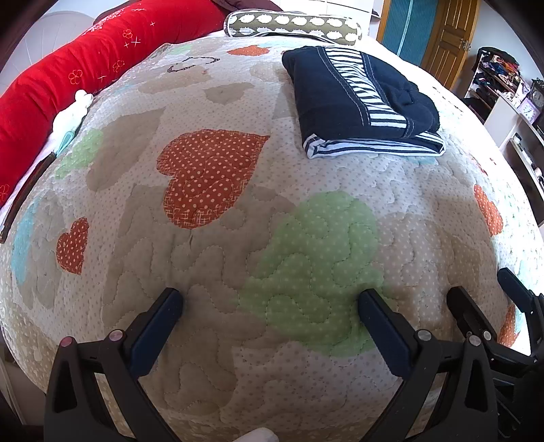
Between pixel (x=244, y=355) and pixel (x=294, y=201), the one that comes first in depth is pixel (x=244, y=355).
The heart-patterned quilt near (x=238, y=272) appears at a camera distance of 10.8cm.
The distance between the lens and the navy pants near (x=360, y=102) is 12.1cm.
